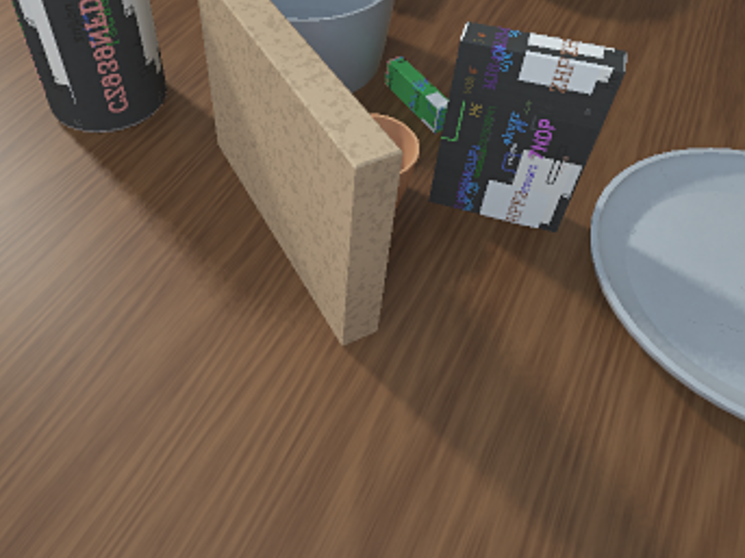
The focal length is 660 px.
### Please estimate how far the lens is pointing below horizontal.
53°.

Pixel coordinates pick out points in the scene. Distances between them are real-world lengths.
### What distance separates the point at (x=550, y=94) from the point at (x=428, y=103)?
0.101 m.

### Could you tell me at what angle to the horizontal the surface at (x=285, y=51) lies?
0°.

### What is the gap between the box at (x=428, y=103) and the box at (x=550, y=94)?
0.039 m.

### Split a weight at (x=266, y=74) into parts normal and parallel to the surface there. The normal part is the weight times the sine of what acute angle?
1°.

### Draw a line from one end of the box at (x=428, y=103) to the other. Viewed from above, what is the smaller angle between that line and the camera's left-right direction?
58°.

